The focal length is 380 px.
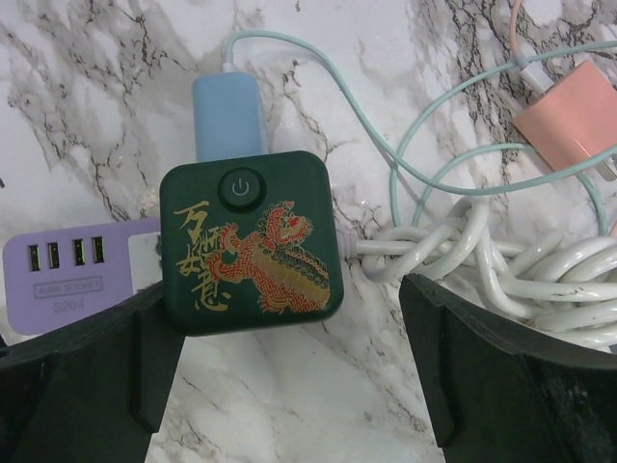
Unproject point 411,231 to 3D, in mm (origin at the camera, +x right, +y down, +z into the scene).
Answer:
(53, -1, 201)

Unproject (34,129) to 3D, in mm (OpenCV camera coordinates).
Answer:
(-157, -59, 212)

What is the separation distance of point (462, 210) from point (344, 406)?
122mm

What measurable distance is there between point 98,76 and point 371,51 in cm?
15.6

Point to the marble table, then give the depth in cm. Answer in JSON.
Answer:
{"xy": [78, 87], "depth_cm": 21.3}

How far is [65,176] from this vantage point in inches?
8.33

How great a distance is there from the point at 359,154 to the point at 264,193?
0.343 ft

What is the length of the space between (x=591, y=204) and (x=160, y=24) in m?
0.27

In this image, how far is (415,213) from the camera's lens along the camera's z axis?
21.0 centimetres

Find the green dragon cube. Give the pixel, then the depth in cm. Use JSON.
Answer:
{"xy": [252, 242], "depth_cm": 11.8}

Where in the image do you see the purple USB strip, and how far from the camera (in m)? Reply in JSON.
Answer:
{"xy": [67, 265], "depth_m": 0.180}

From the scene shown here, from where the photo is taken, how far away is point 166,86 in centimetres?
21.3

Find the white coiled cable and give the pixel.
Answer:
(501, 275)

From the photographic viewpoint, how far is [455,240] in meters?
0.18

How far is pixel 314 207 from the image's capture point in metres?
0.12

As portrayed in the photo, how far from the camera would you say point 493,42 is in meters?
0.21

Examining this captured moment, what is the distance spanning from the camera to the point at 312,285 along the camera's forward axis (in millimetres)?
116

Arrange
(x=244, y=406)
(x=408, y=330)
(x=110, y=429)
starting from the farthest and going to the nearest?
(x=244, y=406) > (x=408, y=330) > (x=110, y=429)

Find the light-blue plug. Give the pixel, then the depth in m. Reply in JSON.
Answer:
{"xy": [229, 118], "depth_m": 0.147}

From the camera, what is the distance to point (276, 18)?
8.43 inches

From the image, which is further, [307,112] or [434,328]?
[307,112]

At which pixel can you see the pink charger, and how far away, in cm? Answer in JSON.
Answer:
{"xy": [569, 126], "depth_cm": 18.3}

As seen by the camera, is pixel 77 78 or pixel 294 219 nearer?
pixel 294 219
